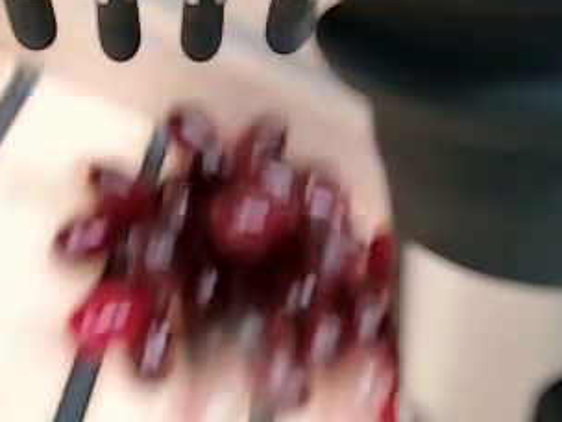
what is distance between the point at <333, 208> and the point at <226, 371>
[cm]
7.7
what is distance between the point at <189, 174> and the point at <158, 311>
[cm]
6.1
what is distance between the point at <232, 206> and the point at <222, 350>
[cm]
5.4
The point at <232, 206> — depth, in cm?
21.6
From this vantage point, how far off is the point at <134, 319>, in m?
0.206
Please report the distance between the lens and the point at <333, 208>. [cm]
23.7
